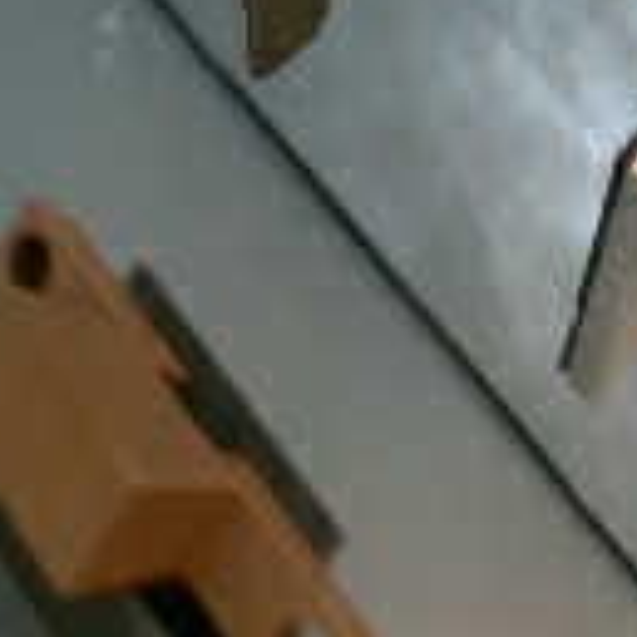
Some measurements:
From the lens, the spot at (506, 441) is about 403 mm away.
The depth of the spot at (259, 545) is 260 mm.
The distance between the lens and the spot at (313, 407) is 366 mm.
